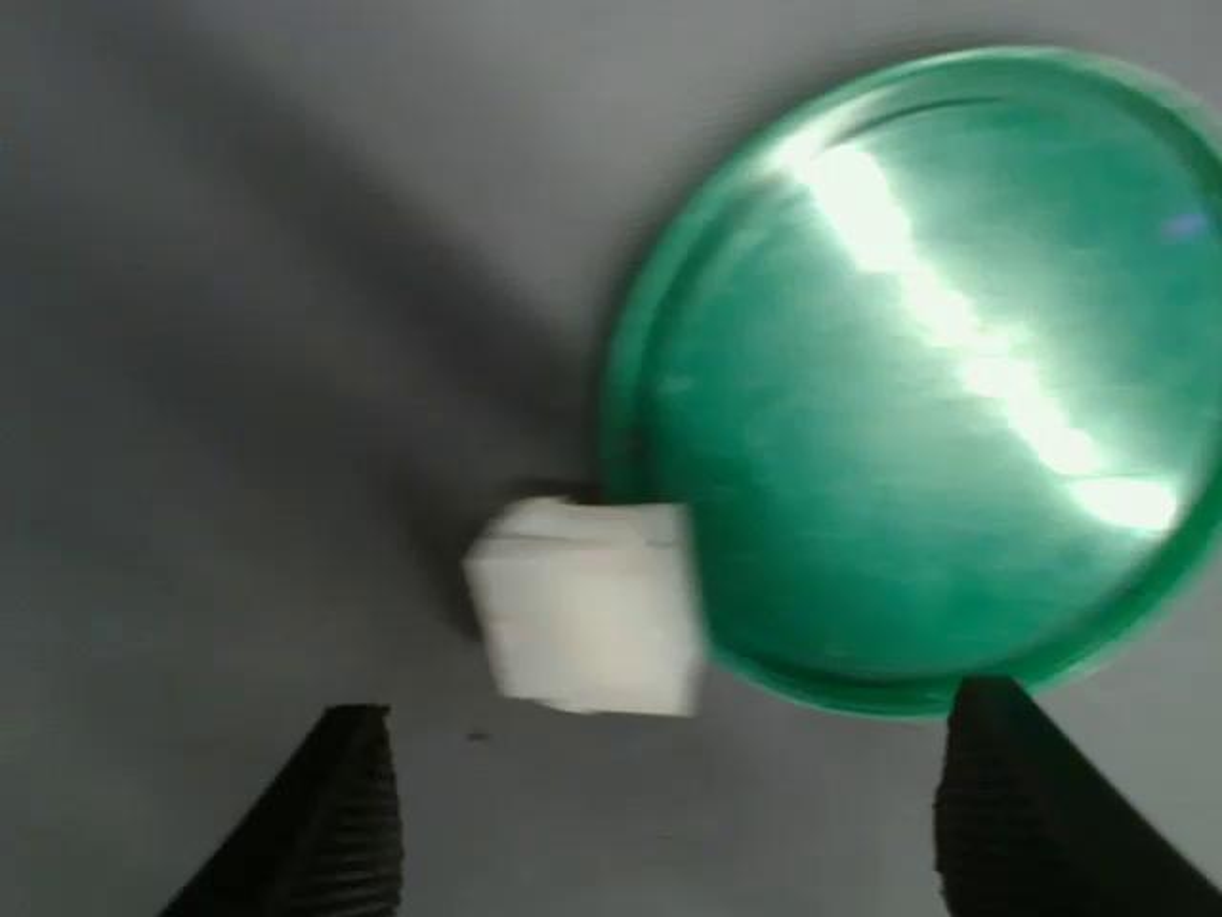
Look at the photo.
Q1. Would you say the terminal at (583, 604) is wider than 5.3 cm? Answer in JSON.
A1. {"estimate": false}

